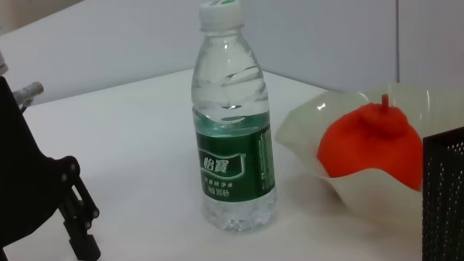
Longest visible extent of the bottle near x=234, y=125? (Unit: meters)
That's around 0.181m.
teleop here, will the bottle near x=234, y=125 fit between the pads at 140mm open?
yep
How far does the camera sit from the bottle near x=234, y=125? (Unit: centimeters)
Somewhere near 37.8cm.
